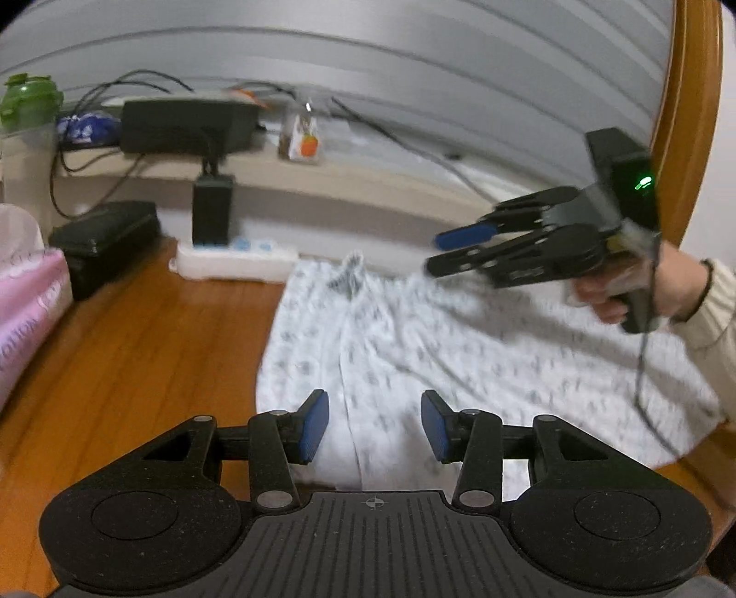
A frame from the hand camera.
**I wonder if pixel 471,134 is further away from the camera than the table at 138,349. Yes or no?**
Yes.

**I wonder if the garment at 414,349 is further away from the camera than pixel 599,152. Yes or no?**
Yes.

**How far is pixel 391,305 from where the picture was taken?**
32.5 cm.

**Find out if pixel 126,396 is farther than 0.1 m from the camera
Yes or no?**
Yes.

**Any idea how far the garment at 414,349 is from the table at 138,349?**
21.3 cm.

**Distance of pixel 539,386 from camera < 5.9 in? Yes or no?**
No.

